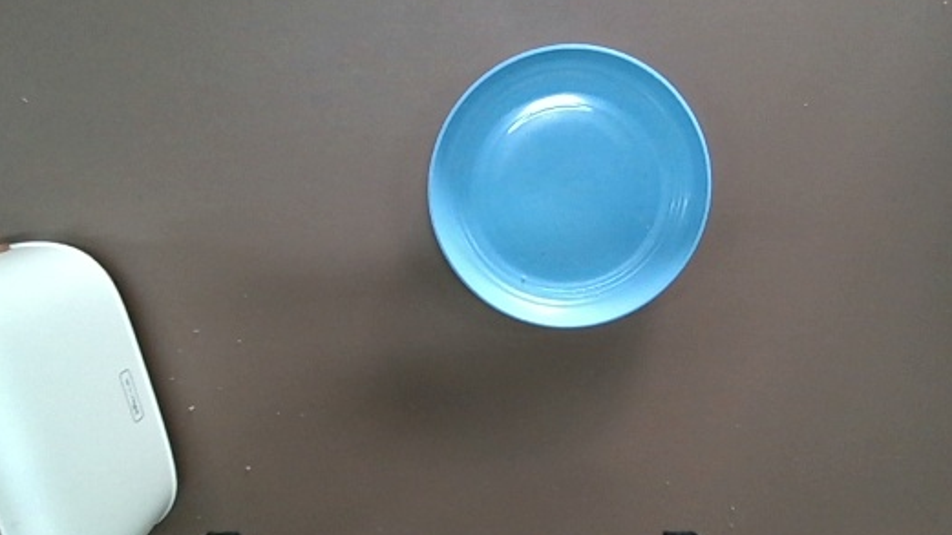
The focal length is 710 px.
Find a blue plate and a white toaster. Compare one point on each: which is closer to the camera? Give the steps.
Blue plate: at (572, 178), depth ≈ 51.3 cm
White toaster: at (24, 355), depth ≈ 39.9 cm
Comparison: 39.9 < 51.3
Answer: white toaster
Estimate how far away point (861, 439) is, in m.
0.575
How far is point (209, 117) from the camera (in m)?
0.498
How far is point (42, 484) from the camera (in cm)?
39.3
